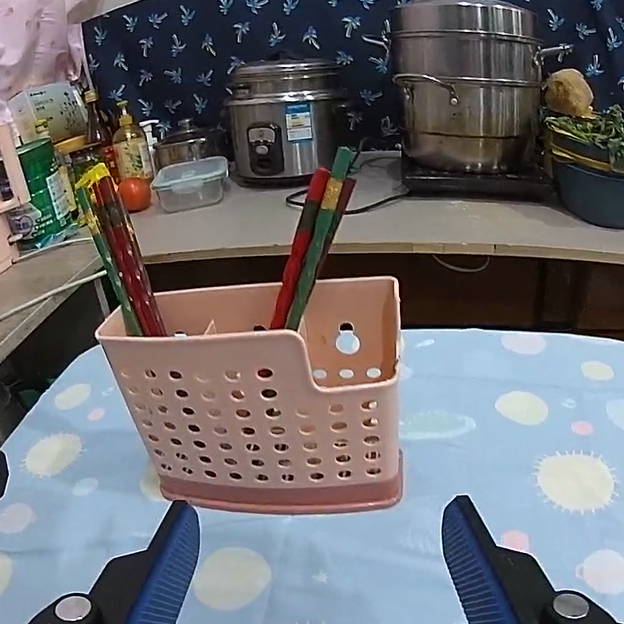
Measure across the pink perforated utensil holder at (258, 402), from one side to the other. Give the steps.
Actual span: about 16.2 cm
Edges: (246, 285), (257, 511)
Apparent span = sqrt((257 - 246)^2 + (511 - 285)^2) = 226 px
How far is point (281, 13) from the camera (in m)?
0.934
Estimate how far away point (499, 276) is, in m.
0.783
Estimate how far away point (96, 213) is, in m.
0.308
